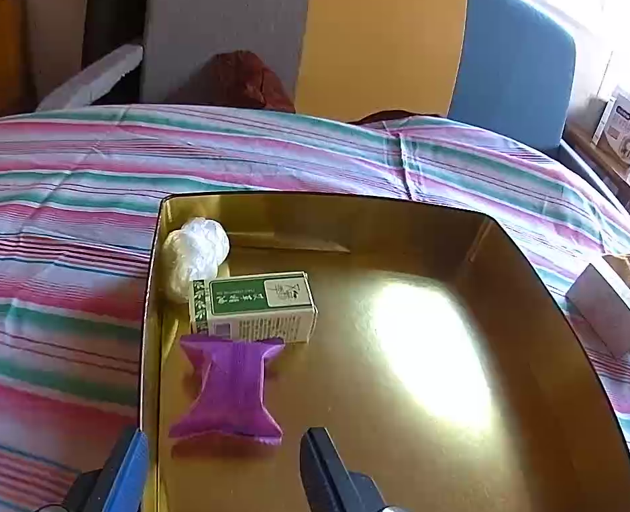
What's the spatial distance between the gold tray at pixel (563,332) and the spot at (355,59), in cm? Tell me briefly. Straight line: 82.7cm.
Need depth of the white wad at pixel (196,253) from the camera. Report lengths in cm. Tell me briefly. It's roughly 24.5cm from the lens.
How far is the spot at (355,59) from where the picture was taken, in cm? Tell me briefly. Around 90.3cm.
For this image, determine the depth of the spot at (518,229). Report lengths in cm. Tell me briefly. It's about 46.6cm away.
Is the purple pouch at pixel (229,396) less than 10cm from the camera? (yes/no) No.
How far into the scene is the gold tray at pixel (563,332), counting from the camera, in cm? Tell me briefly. The gold tray at pixel (563,332) sits about 25.5cm away.
